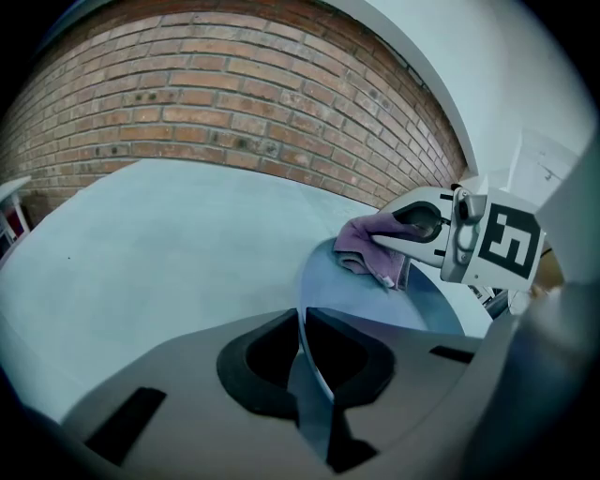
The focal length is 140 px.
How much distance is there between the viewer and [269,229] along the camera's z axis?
0.706 feet

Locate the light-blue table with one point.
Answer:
[159,244]

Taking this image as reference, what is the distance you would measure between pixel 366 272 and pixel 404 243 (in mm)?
60

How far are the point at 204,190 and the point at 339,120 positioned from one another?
48.2cm

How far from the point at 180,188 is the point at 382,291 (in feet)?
1.267

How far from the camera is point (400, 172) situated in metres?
0.592

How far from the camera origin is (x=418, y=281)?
18.3 cm

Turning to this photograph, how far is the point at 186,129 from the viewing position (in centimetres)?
29.3

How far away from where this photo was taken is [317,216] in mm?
317

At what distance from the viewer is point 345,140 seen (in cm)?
44.9

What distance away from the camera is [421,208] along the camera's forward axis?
0.448 ft

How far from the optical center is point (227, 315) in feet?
0.330

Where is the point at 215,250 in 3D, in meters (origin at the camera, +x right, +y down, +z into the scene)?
(-0.098, 0.013, 0.147)

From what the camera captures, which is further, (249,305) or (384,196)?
(384,196)

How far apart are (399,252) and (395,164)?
64.0 centimetres

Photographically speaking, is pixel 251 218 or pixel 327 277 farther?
pixel 251 218

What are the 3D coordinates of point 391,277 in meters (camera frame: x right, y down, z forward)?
(0.122, 0.053, 0.170)

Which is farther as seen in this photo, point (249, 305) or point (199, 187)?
point (199, 187)
